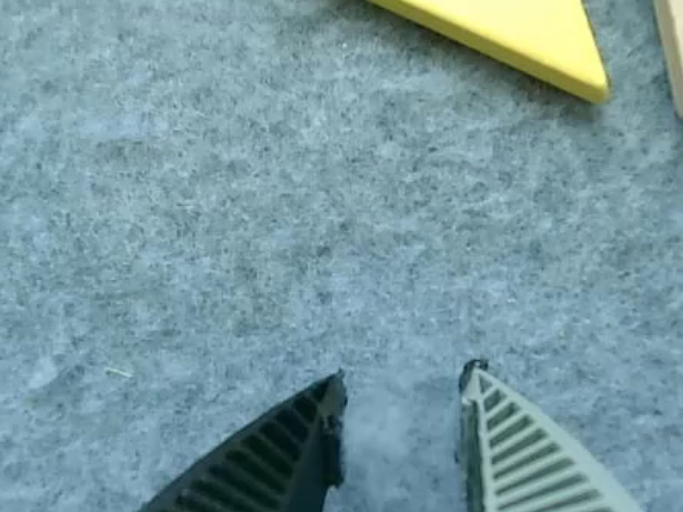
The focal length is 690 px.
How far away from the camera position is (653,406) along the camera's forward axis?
0.121 m

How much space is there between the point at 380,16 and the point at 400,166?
0.098 ft

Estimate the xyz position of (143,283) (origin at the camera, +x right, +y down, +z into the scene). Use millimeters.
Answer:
(-41, 6, 145)

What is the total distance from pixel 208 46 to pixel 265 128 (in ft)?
0.070

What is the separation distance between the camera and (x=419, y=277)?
133 millimetres

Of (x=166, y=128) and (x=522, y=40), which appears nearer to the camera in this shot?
(x=522, y=40)

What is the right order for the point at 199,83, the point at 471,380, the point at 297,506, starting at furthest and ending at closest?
the point at 199,83 → the point at 471,380 → the point at 297,506

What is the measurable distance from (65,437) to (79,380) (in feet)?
0.040

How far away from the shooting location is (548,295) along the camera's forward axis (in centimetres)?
12.7

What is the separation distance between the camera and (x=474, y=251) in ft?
0.429

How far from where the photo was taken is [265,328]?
5.45 inches

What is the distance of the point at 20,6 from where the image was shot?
0.517 ft

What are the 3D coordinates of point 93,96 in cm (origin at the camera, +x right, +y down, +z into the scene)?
(-5.2, -3.4, 15.2)

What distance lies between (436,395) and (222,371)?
43mm

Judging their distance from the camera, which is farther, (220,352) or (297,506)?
(220,352)

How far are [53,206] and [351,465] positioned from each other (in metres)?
0.083

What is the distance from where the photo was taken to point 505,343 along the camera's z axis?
0.128 m

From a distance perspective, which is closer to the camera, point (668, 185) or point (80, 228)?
point (668, 185)

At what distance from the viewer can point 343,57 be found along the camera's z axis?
0.458 feet

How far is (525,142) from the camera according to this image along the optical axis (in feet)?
0.428

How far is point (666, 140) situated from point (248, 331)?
86mm

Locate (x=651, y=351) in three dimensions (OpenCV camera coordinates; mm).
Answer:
(56, 17, 122)

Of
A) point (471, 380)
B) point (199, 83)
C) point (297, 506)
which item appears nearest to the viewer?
point (297, 506)
